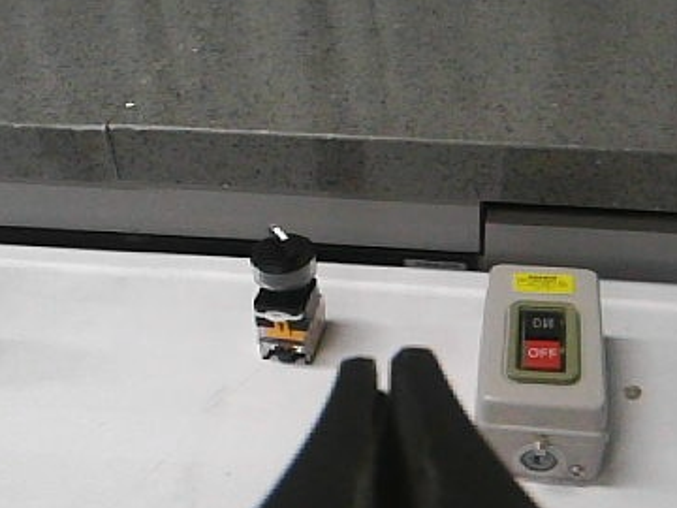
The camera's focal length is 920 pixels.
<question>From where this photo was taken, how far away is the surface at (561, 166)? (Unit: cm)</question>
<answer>50.5 centimetres, roughly.</answer>
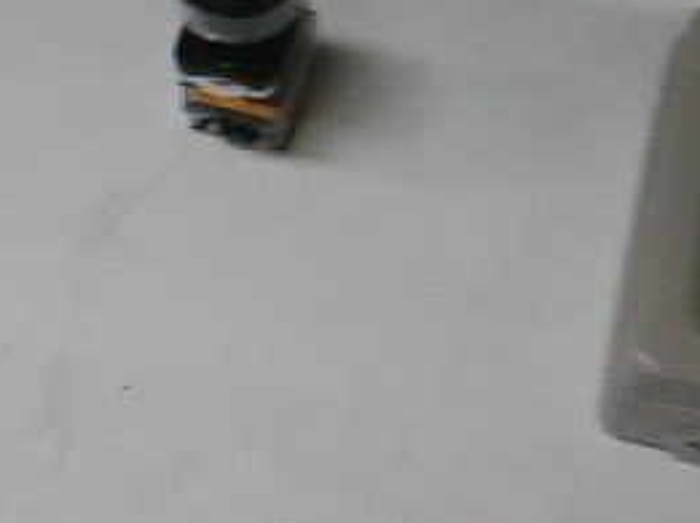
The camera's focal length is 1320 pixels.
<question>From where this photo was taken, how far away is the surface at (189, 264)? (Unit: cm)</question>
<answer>35.5 centimetres, roughly.</answer>
